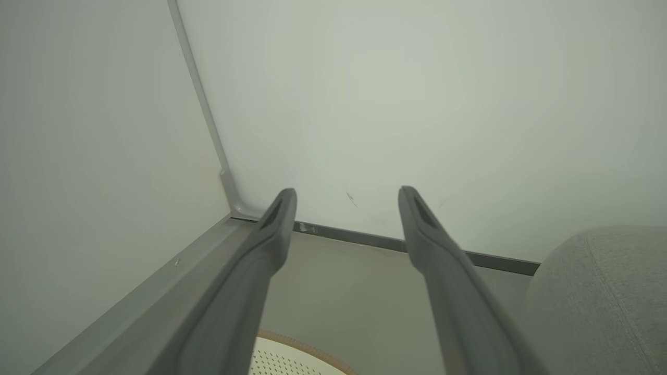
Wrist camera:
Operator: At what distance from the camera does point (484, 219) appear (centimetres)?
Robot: Point (484, 219) lies at roughly 68.9 centimetres from the camera.
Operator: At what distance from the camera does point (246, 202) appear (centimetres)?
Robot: Point (246, 202) lies at roughly 105.4 centimetres from the camera.
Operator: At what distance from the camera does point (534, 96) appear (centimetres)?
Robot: Point (534, 96) lies at roughly 51.8 centimetres from the camera.
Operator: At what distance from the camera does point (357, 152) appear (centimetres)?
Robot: Point (357, 152) lies at roughly 74.7 centimetres from the camera.
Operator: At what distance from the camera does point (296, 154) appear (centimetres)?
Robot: Point (296, 154) lies at roughly 83.9 centimetres from the camera.
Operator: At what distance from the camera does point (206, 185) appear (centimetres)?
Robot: Point (206, 185) lies at roughly 91.3 centimetres from the camera.
